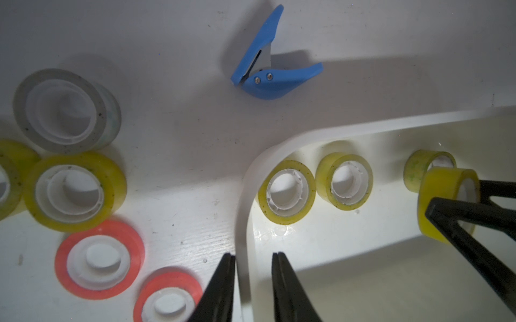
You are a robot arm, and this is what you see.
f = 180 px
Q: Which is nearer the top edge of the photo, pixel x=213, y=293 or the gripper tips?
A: The gripper tips.
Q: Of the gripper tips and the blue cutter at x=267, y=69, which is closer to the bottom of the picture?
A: The gripper tips.
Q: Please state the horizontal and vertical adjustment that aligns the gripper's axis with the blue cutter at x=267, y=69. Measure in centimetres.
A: Right: 0.8 centimetres, then up: 8.3 centimetres.
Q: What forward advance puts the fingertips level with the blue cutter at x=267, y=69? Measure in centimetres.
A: About 7.4 centimetres.
